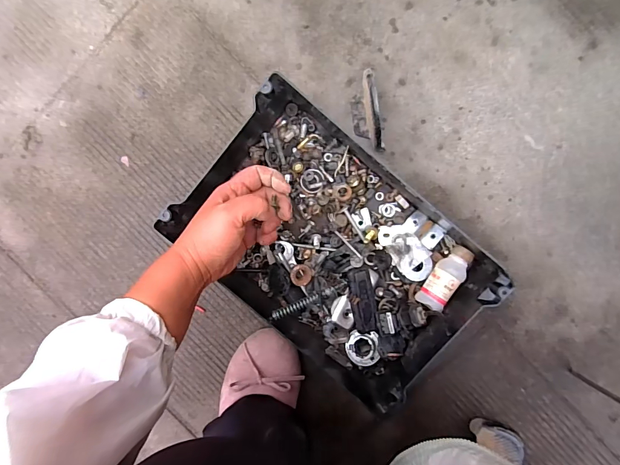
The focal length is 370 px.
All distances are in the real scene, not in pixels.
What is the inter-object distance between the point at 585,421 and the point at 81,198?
2.371 ft

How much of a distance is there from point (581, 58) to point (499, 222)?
0.696ft

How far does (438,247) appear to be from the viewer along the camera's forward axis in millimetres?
453

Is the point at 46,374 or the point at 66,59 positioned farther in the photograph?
the point at 66,59

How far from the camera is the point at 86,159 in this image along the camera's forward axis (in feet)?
1.569

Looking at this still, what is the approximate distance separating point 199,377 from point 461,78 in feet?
1.681

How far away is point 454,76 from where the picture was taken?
44.5 centimetres

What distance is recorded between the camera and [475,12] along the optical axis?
43.5cm

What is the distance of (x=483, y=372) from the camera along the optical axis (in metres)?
0.475

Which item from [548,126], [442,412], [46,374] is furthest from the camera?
[442,412]

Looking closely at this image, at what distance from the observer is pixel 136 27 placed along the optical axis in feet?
1.511

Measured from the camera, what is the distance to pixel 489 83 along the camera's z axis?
442 mm

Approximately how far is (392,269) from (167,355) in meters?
0.270

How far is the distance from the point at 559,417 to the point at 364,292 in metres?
0.316

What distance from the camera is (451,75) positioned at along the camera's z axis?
445 mm

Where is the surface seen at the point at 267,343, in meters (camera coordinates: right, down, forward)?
(-0.053, 0.140, 0.457)

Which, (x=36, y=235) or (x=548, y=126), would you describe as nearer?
(x=548, y=126)

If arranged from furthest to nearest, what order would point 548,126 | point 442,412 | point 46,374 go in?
1. point 442,412
2. point 548,126
3. point 46,374

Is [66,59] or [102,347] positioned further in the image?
[66,59]

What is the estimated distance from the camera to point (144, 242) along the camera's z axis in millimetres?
481

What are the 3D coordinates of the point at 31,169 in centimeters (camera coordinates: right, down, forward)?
(-36.3, -8.2, 48.2)

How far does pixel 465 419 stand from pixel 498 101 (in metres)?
0.411

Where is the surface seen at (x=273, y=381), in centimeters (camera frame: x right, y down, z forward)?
(-4.4, 18.3, 44.6)
